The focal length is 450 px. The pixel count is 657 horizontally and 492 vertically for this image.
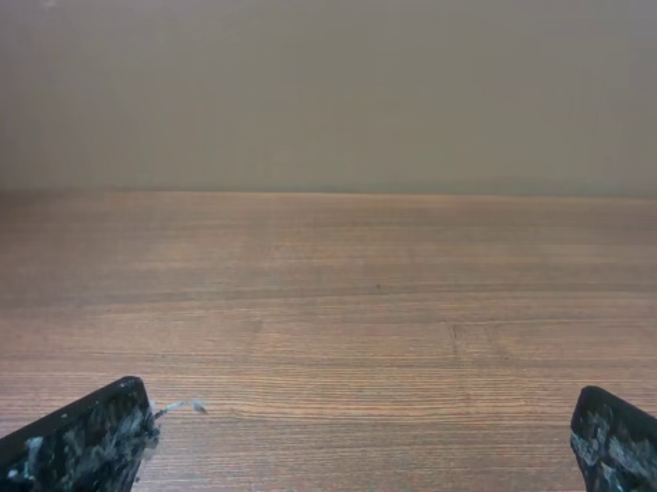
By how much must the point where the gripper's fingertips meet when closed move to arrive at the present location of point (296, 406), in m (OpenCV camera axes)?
(-0.029, 0.078, 0.216)

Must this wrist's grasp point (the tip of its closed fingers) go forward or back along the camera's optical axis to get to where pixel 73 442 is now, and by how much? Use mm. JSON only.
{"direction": "back", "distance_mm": 20}

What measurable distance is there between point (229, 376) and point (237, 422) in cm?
4.4

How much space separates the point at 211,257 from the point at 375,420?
0.881 feet

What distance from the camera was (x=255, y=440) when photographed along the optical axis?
0.289m

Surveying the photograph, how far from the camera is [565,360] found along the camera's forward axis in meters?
0.335

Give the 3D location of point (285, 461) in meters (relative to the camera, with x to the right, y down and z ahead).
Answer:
(-0.026, 0.132, 0.274)

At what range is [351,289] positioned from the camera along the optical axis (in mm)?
429

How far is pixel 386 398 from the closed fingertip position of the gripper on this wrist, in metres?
0.232

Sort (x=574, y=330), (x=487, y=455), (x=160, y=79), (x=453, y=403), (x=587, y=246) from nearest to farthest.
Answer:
(x=487, y=455), (x=453, y=403), (x=574, y=330), (x=587, y=246), (x=160, y=79)

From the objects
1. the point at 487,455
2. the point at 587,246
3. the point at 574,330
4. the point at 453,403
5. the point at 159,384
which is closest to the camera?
the point at 487,455

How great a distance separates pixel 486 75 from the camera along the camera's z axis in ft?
1.803

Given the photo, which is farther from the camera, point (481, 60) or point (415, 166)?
point (415, 166)

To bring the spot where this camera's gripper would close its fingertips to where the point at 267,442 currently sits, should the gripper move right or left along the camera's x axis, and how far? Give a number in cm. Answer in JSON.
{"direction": "left", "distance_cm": 4.6}

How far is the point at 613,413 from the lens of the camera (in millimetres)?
77

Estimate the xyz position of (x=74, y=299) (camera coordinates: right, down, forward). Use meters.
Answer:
(-0.233, 0.050, 0.429)

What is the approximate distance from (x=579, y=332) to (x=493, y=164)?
1.021 feet

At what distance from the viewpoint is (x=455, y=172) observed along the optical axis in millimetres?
618

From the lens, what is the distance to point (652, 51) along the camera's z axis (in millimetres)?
515

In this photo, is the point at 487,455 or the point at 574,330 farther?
the point at 574,330

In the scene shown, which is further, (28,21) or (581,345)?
(28,21)

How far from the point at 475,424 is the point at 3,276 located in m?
0.466

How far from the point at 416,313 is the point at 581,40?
0.411 m

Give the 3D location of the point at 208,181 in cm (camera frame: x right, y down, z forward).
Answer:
(-16.9, -9.3, 65.3)

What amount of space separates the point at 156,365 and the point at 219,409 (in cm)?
7.1

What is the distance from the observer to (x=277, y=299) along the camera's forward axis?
0.418 metres

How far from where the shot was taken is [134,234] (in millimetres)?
540
